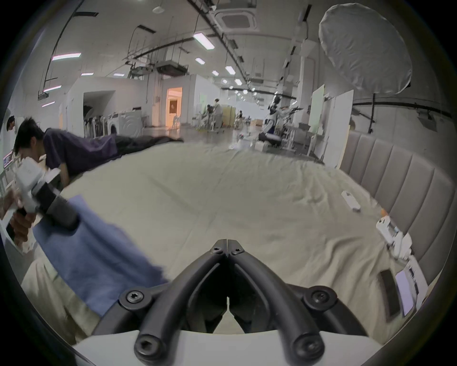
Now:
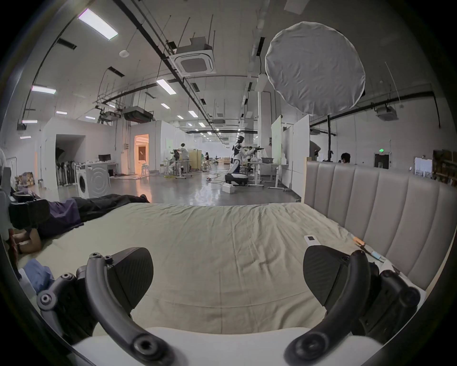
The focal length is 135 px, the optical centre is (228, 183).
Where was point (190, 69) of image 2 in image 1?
[231, 24]
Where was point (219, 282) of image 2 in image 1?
[274, 207]
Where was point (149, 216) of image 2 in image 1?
[194, 151]
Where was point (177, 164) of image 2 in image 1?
[210, 118]
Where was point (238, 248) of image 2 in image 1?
[286, 185]
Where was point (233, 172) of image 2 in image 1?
[267, 132]
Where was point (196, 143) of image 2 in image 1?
[230, 101]
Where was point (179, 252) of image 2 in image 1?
[230, 179]
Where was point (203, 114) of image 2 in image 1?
[241, 71]
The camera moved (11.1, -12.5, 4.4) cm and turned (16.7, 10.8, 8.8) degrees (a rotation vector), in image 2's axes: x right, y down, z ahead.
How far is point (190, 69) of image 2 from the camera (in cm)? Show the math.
Same point in image 1: (231, 24)
Lens distortion: too large to triangulate
Depth by eye: about 261.3 cm
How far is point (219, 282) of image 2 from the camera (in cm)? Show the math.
Same point in image 1: (274, 207)
Lens distortion: too large to triangulate
Depth by eye: about 33.3 cm
